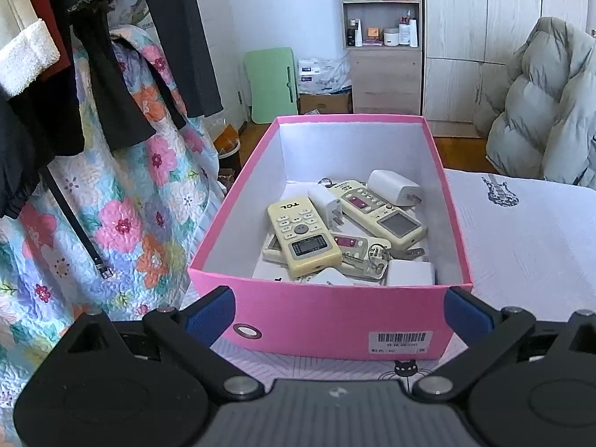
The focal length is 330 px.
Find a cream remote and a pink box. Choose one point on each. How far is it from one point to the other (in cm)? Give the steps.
Cream remote: pixel (308, 245), depth ≈ 34.8 cm
Pink box: pixel (290, 317), depth ≈ 23.4 cm
Gap in the image plane ≈ 4.3 cm
Depth gap = 34.8 − 23.4 = 11.4 cm
Straight-line distance = √(gap in the image plane² + depth gap²) = √(4.3² + 11.4²) = 12.2 cm
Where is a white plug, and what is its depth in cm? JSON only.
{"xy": [389, 185], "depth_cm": 42.0}
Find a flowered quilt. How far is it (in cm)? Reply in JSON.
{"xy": [145, 203], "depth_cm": 92.8}
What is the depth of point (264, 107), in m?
2.460
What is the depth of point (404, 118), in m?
0.424
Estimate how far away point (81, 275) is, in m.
0.666
